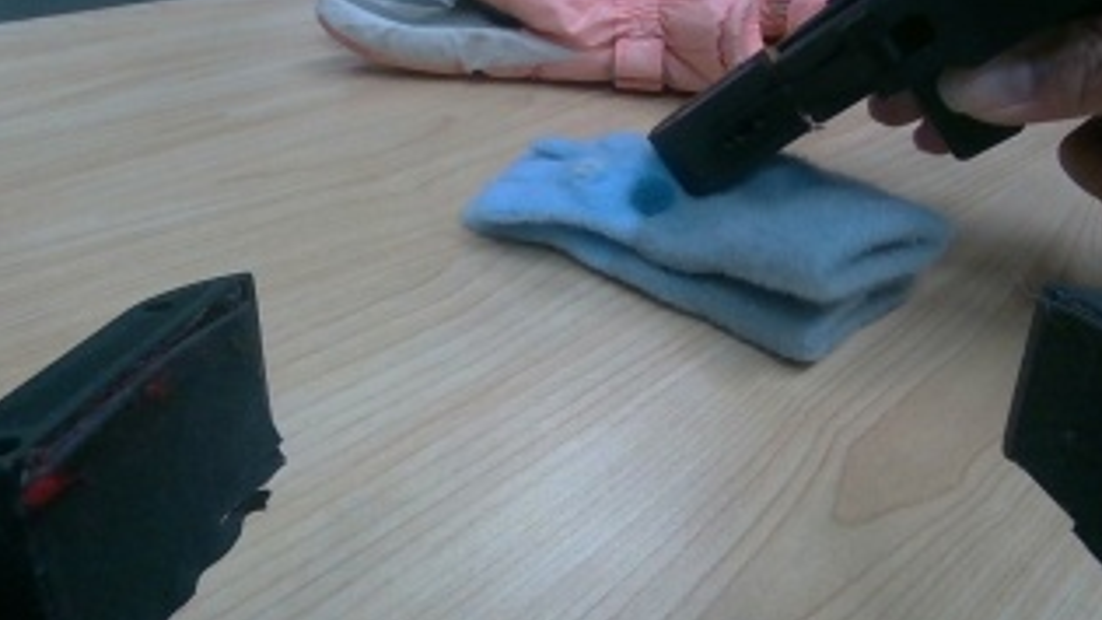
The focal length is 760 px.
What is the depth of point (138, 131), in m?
0.301
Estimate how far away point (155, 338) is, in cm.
7.1
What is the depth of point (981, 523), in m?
0.160
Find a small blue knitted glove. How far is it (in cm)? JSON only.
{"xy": [792, 253], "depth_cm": 19.5}
